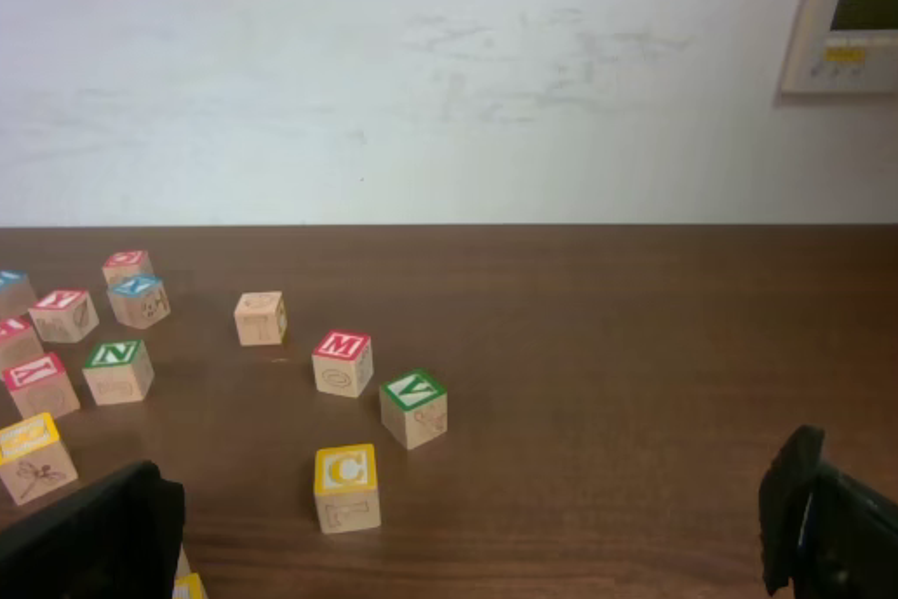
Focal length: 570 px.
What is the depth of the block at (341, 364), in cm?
38.0
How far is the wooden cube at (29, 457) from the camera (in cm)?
31.2
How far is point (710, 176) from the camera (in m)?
0.60
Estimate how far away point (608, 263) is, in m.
0.55
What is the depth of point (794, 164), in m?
0.59
